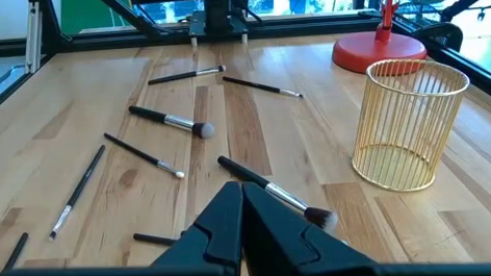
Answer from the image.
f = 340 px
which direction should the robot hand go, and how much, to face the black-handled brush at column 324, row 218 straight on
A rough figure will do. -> Right 80 mm / down 105 mm
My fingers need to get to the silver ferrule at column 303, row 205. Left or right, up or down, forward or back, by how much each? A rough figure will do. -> Right 68 mm / down 107 mm / forward 163 mm
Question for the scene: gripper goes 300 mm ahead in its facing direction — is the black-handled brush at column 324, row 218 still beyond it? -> Nope
